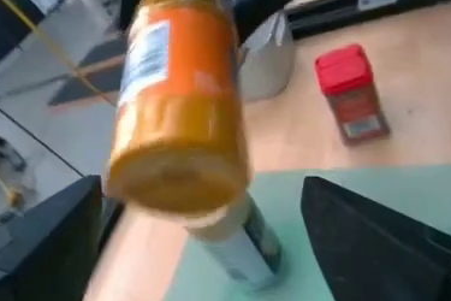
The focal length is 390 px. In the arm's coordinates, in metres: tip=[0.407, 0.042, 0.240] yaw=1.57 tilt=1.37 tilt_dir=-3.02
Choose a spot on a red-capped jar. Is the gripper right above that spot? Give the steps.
Red-capped jar: at (343, 66)
Spot straight below the gripper: below the image
Gap right in the image ≈ 0.095 m
Gap up in the image ≈ 0.266 m
Image right, in the arm's axes = (cos(yaw), sin(yaw)) = (cos(1.57), sin(1.57)) = (0.001, 1.000)
Image up, in the arm's axes = (-sin(yaw), cos(yaw)) = (-1.000, 0.001)
Move = gap right * image right + gap up * image up = 0.095 * (0.001, 1.000) + 0.266 * (-1.000, 0.001) = (-0.266, 0.095) m
Goal = tip + move = (0.407, 0.042) + (-0.266, 0.095) = (0.141, 0.137) m
Length of the move = sqrt((-0.266)^2 + 0.095^2) = 0.282 m
Lined up (within 0.02 m)? 0.282 >= 0.02, so no
